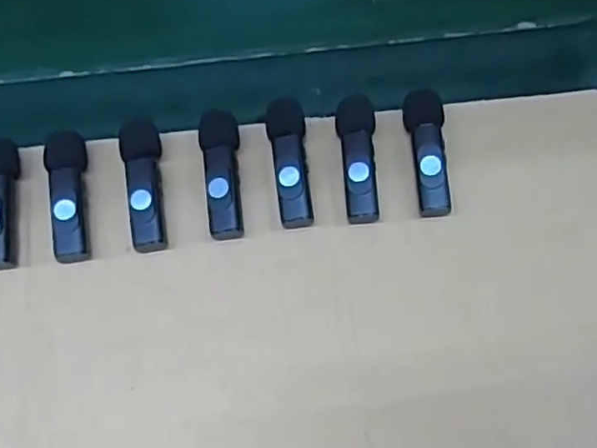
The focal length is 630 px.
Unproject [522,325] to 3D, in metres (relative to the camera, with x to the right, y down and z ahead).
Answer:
(0.106, 0.048, 0.298)

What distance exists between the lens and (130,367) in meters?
0.287

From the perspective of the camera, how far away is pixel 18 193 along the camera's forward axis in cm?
31.4

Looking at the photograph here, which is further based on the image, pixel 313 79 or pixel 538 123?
pixel 313 79

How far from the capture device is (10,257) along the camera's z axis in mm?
300

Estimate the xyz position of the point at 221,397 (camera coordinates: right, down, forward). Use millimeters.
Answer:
(-35, 78, 283)

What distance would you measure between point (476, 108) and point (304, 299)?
0.440ft

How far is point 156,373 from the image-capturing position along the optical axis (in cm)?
28.6

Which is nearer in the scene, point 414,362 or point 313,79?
point 414,362

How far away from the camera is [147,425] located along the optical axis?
0.907 ft

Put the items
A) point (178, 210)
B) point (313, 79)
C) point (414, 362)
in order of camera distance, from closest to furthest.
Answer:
point (414, 362) → point (178, 210) → point (313, 79)

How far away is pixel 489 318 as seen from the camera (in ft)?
0.977

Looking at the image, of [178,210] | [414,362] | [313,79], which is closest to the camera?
[414,362]

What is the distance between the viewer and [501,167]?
325 mm

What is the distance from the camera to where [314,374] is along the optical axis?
28.7 centimetres

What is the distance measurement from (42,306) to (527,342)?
0.227 m

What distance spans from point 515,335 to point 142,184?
0.190 metres

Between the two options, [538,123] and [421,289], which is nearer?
[421,289]

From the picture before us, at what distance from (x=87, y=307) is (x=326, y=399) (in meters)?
0.120

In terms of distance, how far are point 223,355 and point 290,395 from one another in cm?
3.5

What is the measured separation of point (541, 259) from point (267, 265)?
134mm

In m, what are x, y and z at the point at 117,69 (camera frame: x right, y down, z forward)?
(-0.111, -0.095, 0.392)

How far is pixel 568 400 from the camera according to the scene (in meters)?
0.285
